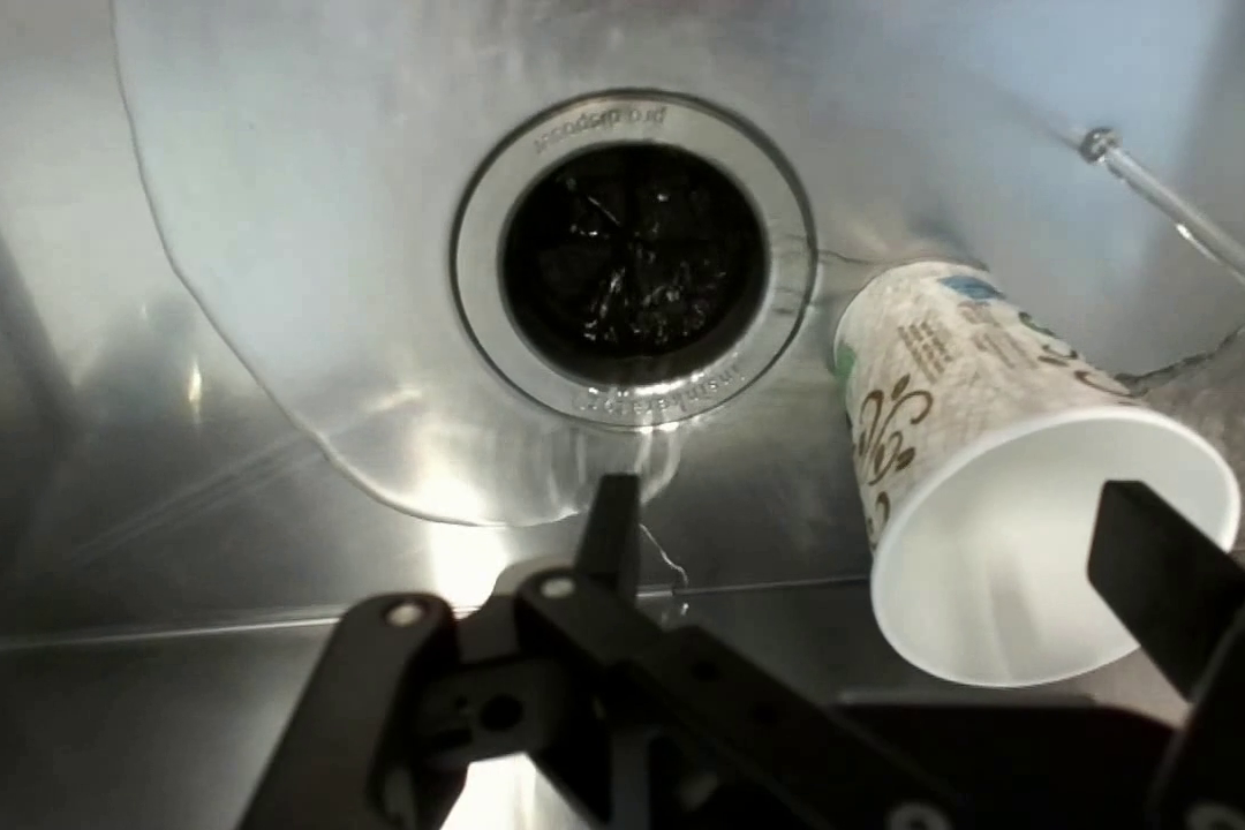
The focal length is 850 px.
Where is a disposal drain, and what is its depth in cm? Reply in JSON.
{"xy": [635, 265], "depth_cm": 29.0}
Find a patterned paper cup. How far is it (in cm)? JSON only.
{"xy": [975, 386], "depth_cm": 20.3}
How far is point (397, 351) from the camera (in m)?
0.282
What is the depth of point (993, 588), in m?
0.227
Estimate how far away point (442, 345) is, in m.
0.283
